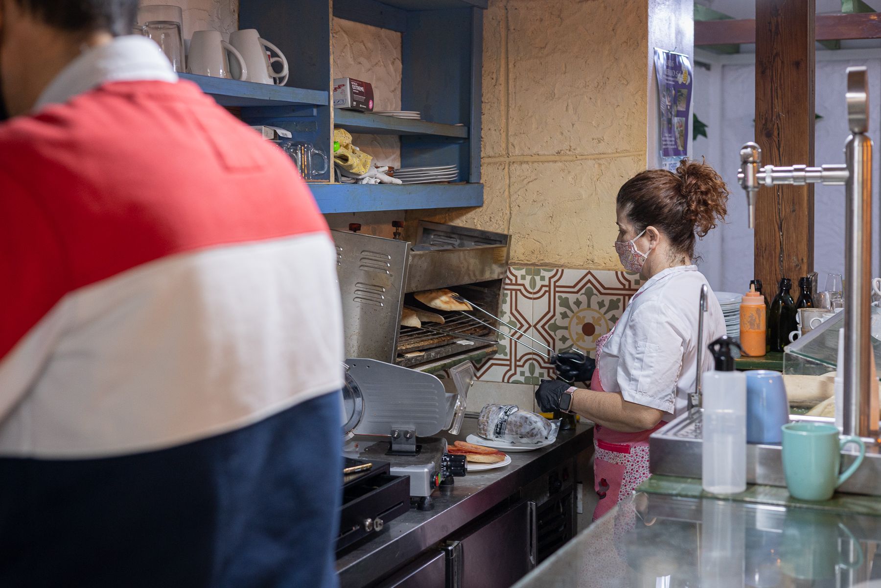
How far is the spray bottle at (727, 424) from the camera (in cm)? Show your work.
Endpoints: (724, 335), (724, 494)
Actual size ≈ 29.3 cm
Size in the image = 494 - 335 = 159 px
Focal length ≈ 910 px
Depth = focal length · actual size / size in the image = 910 · 29.3 / 159 = 167.7 cm
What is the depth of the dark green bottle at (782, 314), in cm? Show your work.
Endpoints: (782, 277), (782, 351)
Actual size ≈ 32.9 cm
Size in the image = 351 - 277 = 74 px
Depth = focal length · actual size / size in the image = 910 · 32.9 / 74 = 404.6 cm
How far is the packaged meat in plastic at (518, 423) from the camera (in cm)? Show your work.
Endpoints: (478, 421), (559, 427)
Actual size ≈ 30.0 cm
Size in the image = √((559 - 478)² + (427 - 421)²) = 81 px
Depth = focal length · actual size / size in the image = 910 · 30.0 / 81 = 337.0 cm
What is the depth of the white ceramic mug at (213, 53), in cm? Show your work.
Endpoints: (188, 64), (246, 64)
Actual size ≈ 17.2 cm
Size in the image = 246 - 188 = 58 px
Depth = focal length · actual size / size in the image = 910 · 17.2 / 58 = 269.9 cm
